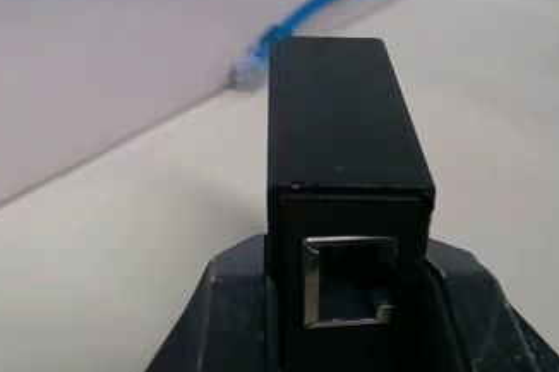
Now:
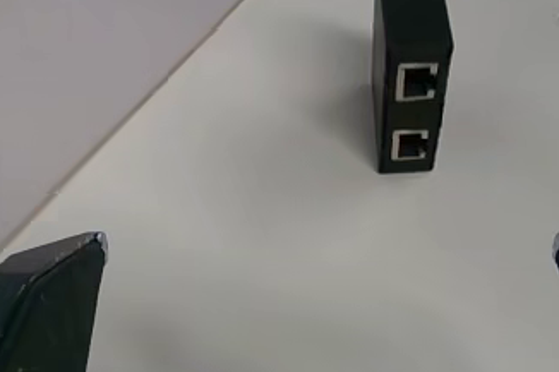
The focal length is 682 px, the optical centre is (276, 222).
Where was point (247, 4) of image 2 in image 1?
[147, 138]
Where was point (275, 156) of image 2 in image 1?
[91, 369]
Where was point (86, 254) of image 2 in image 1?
on the gripper
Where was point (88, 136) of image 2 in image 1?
out of view
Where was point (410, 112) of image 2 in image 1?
[324, 330]
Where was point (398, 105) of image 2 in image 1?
[301, 312]
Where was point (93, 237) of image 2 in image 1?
on the gripper
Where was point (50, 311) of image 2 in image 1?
on the gripper
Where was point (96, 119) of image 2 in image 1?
out of view
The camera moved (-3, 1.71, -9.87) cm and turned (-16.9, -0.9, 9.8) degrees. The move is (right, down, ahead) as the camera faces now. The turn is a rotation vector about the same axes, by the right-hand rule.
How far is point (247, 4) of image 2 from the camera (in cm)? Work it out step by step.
In image 1: (147, 138)
Lens distortion: small
Corrected for the turn = (147, 138) rotated by (16.9, 0.9, -9.8) degrees = (117, -54)
Parallax in x = 117 - 247 = -130 px
Pixels from centre = 117 - 276 = -159 px
Depth = (focal length * move right - pixels from centre * move ahead) / parallax = (682 * (-3) - (-159) * (-9.87)) / (-130) = (-2046 - 1569.33) / (-130) = -3615.33 / (-130) = 27.8 cm
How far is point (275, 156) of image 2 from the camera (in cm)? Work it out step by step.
In image 1: (91, 369)
Lens distortion: small
Corrected for the turn = (91, 369) rotated by (16.9, 0.9, -9.8) degrees = (117, 194)
Parallax in x = 117 - 275 = -158 px
Pixels from centre = 117 - 276 = -159 px
Depth = (focal length * move right - pixels from centre * move ahead) / parallax = (682 * (-3) - (-159) * (-9.87)) / (-158) = (-2046 - 1569.33) / (-158) = -3615.33 / (-158) = 22.9 cm
